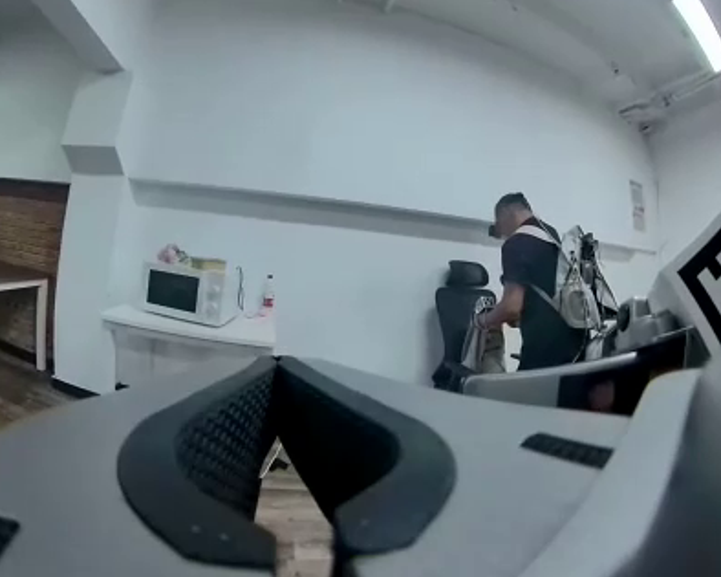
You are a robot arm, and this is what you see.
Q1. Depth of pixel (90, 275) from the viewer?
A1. around 1.139 m

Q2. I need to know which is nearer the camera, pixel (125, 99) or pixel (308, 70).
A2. pixel (125, 99)

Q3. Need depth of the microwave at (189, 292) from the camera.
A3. around 1.080 m

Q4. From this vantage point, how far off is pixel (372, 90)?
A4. around 1.567 m

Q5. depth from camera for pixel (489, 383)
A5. around 0.179 m

